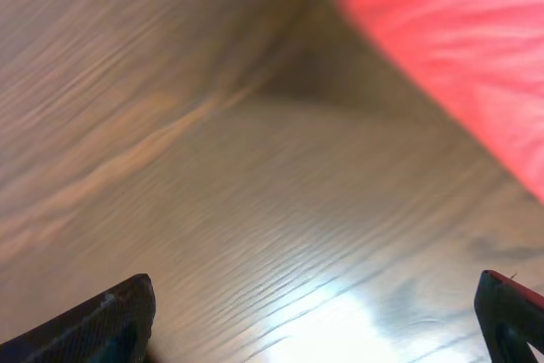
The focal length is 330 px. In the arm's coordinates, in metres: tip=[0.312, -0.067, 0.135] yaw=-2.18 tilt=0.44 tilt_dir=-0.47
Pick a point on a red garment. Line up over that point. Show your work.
Red garment: pixel (524, 64)
Spot straight below the gripper: (326, 230)
Error right in the picture ~ 0.136 m
Error up in the picture ~ 0.117 m
Picture right, in the arm's axes = (cos(yaw), sin(yaw)) = (cos(-2.18), sin(-2.18)) = (-0.572, -0.820)
Picture up, in the arm's axes = (-sin(yaw), cos(yaw)) = (0.820, -0.572)
Move = error right * picture right + error up * picture up = 0.136 * (-0.572, -0.820) + 0.117 * (0.820, -0.572) = (0.018, -0.178) m
New position = tip + move = (0.312, -0.067) + (0.018, -0.178) = (0.330, -0.245) m
Distance to move = sqrt(0.018**2 + (-0.178)**2) = 0.179 m
Lined up before the move (within 0.02 m)? 0.179 >= 0.02, so no
